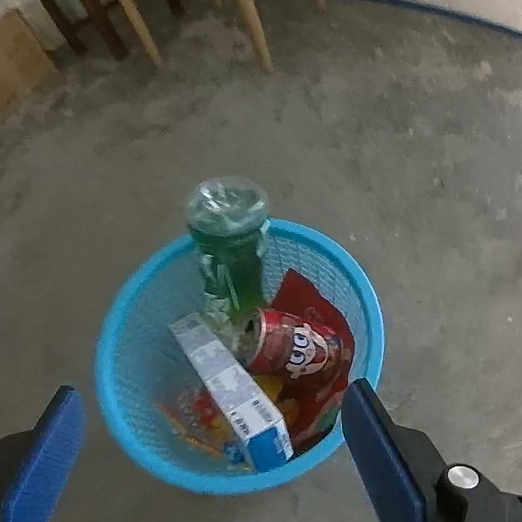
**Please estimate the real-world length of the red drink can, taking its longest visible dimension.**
roughly 9.4 centimetres

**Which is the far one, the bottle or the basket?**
the basket

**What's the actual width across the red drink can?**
roughly 5.5 centimetres

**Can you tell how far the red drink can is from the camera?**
roughly 37.3 centimetres

